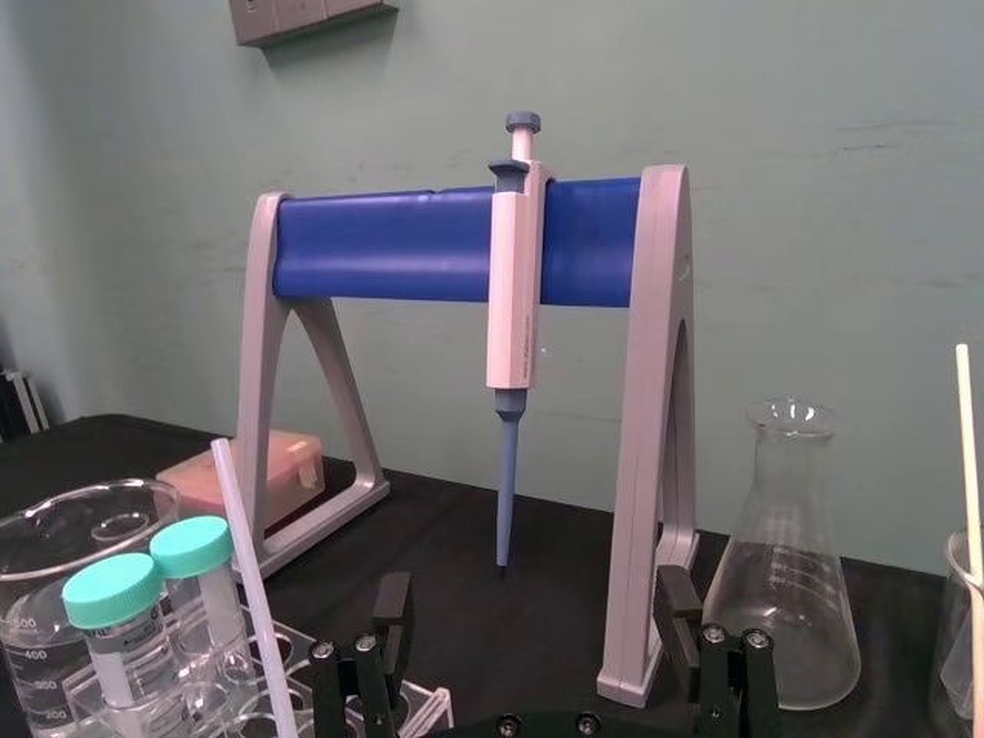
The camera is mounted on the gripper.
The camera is 27 cm above the table.
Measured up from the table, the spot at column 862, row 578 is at 0 cm.
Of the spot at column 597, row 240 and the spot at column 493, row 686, the spot at column 493, row 686 is lower.
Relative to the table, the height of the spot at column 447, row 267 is 22 cm.
